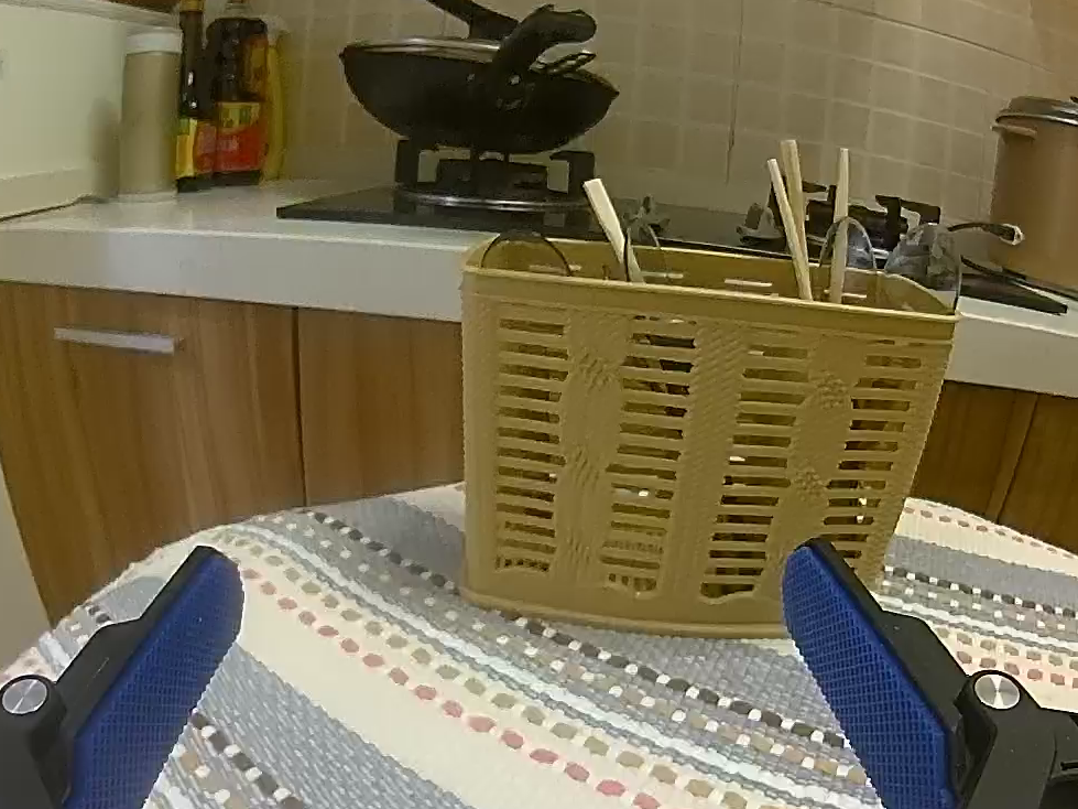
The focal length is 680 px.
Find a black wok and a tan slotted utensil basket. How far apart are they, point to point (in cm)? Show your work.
Black wok: pixel (482, 86), depth: about 58.5 cm
Tan slotted utensil basket: pixel (692, 439), depth: about 23.2 cm
Difference across the image: about 29.4 cm
Depth difference = 58.5 - 23.2 = 35.3 cm
Distance = sqrt(difference across the image^2 + depth difference^2) = sqrt(29.4^2 + 35.3^2) = 45.9 cm
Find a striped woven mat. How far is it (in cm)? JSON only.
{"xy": [537, 791], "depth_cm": 18.8}
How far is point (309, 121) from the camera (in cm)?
100.5
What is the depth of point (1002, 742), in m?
0.050
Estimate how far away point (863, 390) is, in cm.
21.8
